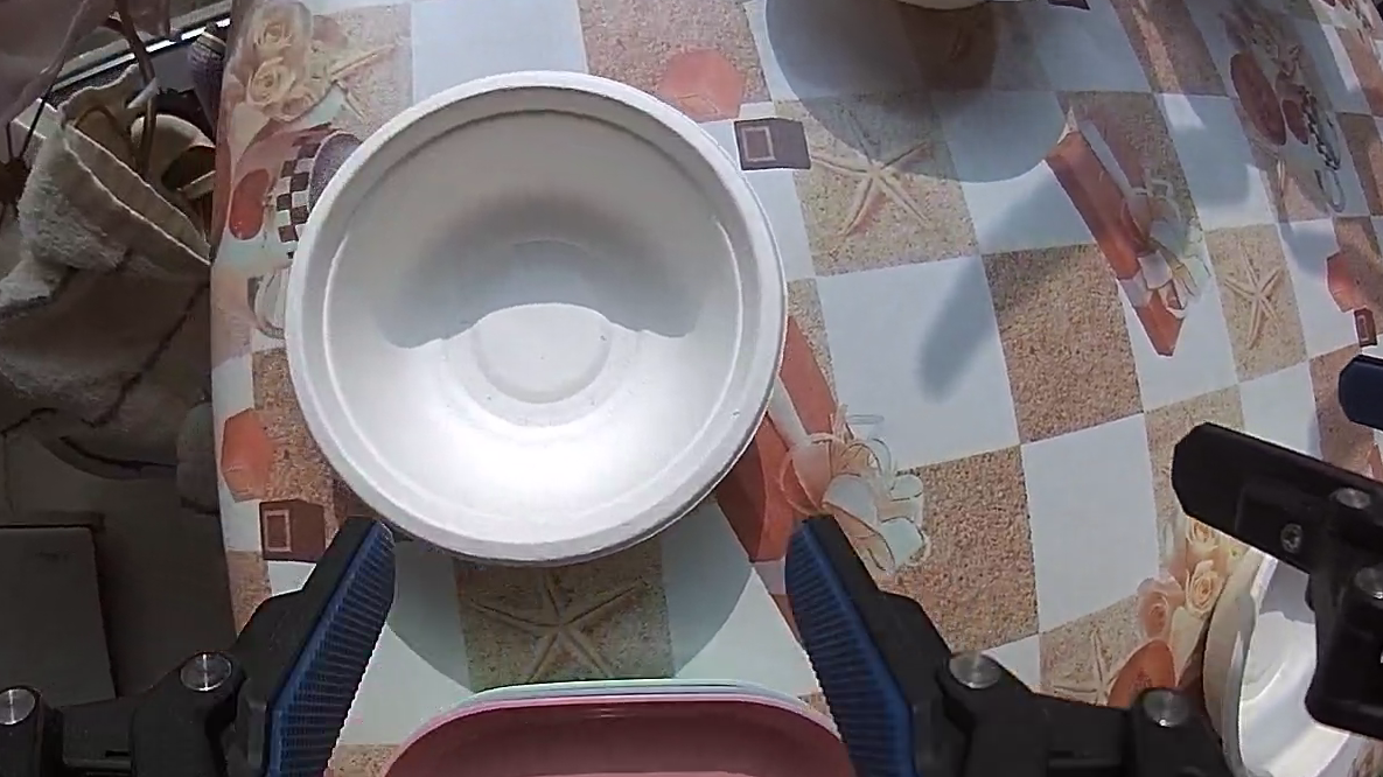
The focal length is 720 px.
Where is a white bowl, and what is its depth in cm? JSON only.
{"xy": [537, 299], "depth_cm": 22.3}
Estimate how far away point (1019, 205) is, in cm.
22.1
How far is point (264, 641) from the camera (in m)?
0.080
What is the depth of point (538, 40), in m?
0.242
